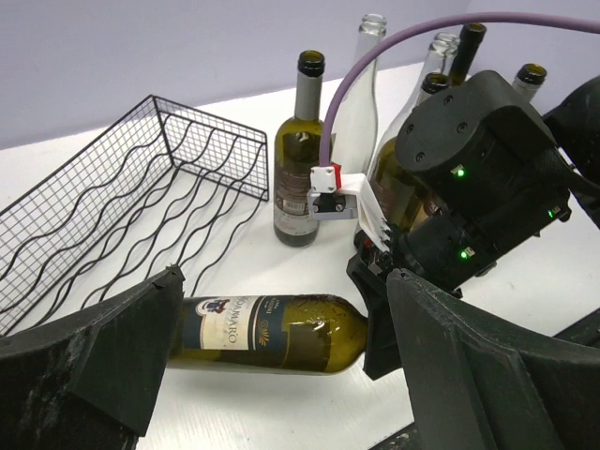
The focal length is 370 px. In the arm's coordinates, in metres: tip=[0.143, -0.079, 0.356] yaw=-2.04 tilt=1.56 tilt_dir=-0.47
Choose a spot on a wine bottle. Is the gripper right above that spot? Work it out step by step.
Wine bottle: at (530, 77)
Spot straight below the gripper: (274, 438)
Error right in the picture ≈ 0.257 m
Error up in the picture ≈ 0.295 m
Picture right, in the arm's axes = (cos(yaw), sin(yaw)) = (cos(-2.04), sin(-2.04)) = (-0.452, -0.892)
Picture up, in the arm's axes = (-sin(yaw), cos(yaw)) = (0.892, -0.452)
Move = error right × picture right + error up × picture up = 0.257 × (-0.452, -0.892) + 0.295 × (0.892, -0.452) = (0.147, -0.363) m
Goal = tip + move = (0.143, -0.079) + (0.147, -0.363) = (0.290, -0.442) m
Length of the move = √(0.147² + (-0.363)²) = 0.392 m
Lined up (within 0.02 m)? 0.392 ≥ 0.02, so no
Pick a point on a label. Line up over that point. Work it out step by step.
Label: at (292, 219)
Spot straight below the gripper: (274, 438)
Error right in the picture ≈ 0.013 m
Error up in the picture ≈ 0.266 m
Picture right, in the arm's axes = (cos(yaw), sin(yaw)) = (cos(-2.04), sin(-2.04)) = (-0.452, -0.892)
Picture up, in the arm's axes = (-sin(yaw), cos(yaw)) = (0.892, -0.452)
Move = error right × picture right + error up × picture up = 0.013 × (-0.452, -0.892) + 0.266 × (0.892, -0.452) = (0.231, -0.132) m
Goal = tip + move = (0.143, -0.079) + (0.231, -0.132) = (0.374, -0.211) m
Length of the move = √(0.231² + (-0.132)²) = 0.266 m
Lined up to begin with (within 0.02 m)? 0.266 ≥ 0.02, so no
